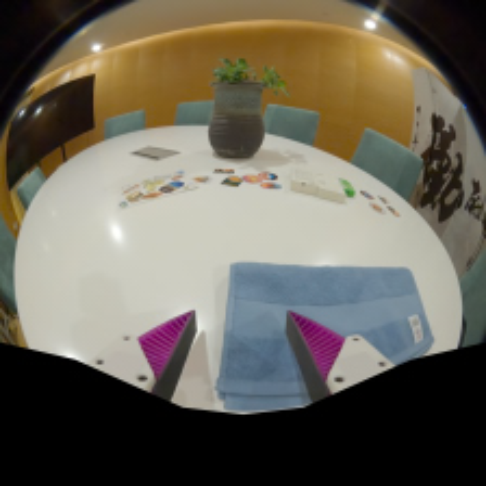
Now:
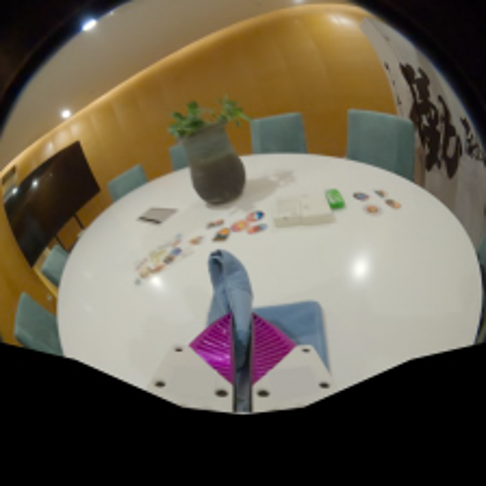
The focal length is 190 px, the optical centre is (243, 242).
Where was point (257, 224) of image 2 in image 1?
[270, 182]
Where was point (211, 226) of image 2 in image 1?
[219, 172]
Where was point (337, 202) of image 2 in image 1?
[348, 190]
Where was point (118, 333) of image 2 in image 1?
[84, 256]
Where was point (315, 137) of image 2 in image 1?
[319, 142]
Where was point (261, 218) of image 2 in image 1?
[274, 179]
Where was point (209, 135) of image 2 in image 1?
[249, 90]
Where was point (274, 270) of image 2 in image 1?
[290, 223]
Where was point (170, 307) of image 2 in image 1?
[163, 233]
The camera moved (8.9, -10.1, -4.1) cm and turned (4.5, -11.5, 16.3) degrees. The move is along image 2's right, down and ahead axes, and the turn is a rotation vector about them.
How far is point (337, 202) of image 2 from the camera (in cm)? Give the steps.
In image 1: (348, 190)
Lens distortion: too large to triangulate
Depth ~ 46.6 cm
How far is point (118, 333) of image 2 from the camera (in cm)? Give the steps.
In image 1: (84, 256)
Lens distortion: too large to triangulate
Depth ~ 35.4 cm
